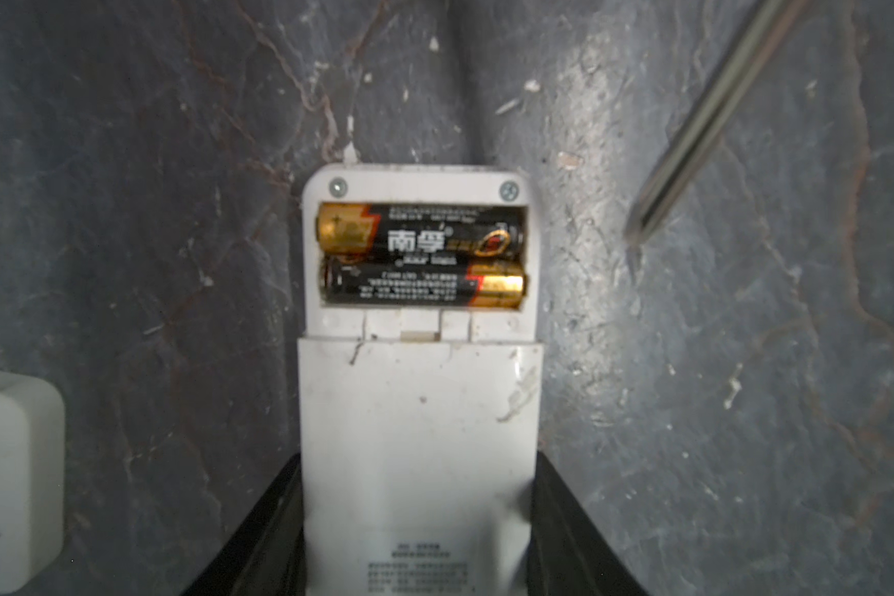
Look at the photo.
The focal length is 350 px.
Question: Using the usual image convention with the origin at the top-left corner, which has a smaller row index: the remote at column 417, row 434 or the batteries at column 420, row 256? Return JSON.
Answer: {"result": "the batteries"}

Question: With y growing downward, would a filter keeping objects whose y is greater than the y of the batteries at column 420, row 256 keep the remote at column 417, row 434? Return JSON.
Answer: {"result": "yes"}

